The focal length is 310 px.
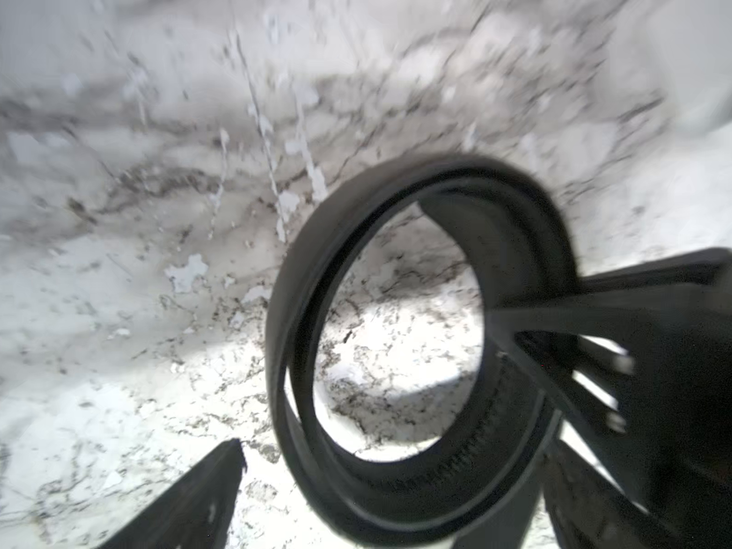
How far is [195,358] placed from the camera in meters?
0.14

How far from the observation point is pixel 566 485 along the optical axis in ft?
0.26

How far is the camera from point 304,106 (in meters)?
0.13

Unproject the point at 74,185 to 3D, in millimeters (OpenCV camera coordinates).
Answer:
(-105, -30, 120)

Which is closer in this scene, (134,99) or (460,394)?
(134,99)

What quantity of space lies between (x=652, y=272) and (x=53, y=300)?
219mm

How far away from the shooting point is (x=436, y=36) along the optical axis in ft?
0.44

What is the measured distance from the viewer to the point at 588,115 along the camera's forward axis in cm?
15.3

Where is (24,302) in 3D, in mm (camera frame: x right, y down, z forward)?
(-126, 10, 123)

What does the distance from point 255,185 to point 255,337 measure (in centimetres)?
6.2

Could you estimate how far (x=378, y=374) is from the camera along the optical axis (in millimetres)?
156

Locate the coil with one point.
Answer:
(305, 293)

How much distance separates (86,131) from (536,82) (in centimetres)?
18.9

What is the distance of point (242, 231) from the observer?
0.436 ft

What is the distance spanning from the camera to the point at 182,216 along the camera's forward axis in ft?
0.42

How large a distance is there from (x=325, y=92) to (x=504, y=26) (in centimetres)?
8.8

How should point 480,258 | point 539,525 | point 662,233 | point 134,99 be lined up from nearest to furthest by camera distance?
point 134,99 → point 480,258 → point 662,233 → point 539,525
